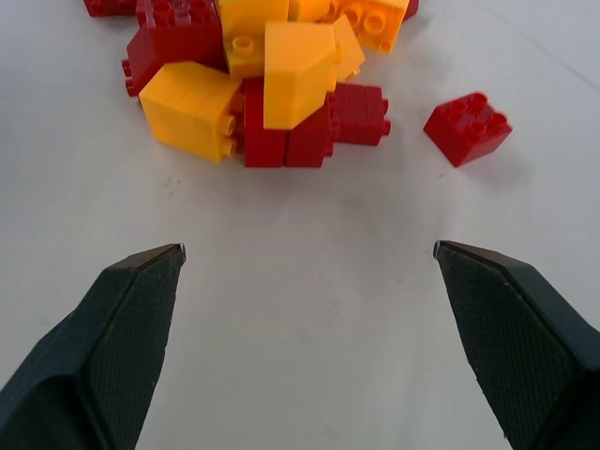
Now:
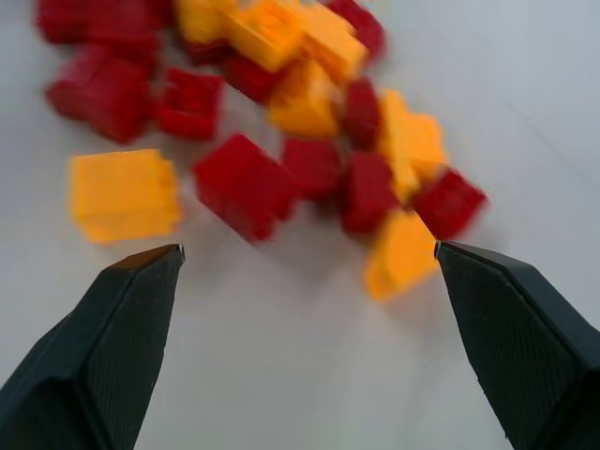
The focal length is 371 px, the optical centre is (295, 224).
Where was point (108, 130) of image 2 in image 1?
moved
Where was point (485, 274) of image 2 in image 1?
on the gripper
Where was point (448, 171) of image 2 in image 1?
moved
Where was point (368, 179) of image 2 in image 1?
moved
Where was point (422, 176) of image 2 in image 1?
moved
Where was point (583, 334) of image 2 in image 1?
on the gripper
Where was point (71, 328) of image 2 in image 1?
on the gripper
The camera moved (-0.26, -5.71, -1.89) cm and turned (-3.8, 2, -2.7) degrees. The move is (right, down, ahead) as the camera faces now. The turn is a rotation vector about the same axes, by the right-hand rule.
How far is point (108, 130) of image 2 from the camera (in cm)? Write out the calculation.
In image 1: it moved, so can't triangulate
Estimated depth ~ 18.0 cm
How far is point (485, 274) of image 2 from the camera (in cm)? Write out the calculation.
In image 1: it moves with the camera, so can't triangulate
Estimated depth ~ 7.9 cm
